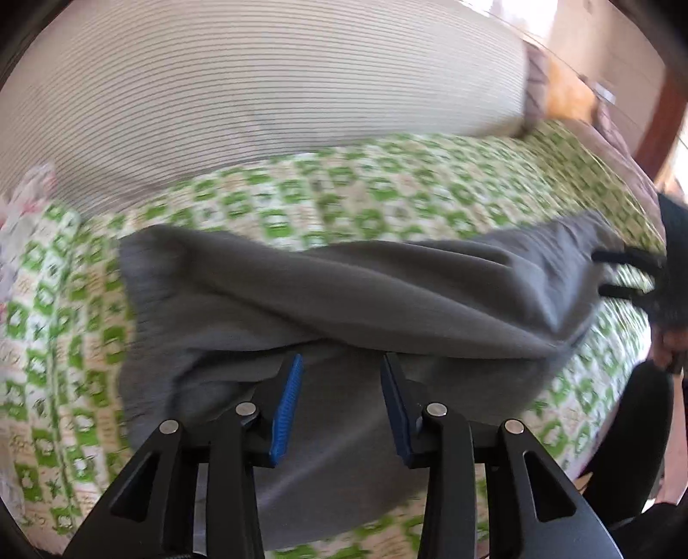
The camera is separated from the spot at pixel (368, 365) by 0.208m.
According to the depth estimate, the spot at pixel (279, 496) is 0.148m from the camera.
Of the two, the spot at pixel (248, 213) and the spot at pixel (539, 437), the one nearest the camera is the spot at pixel (539, 437).
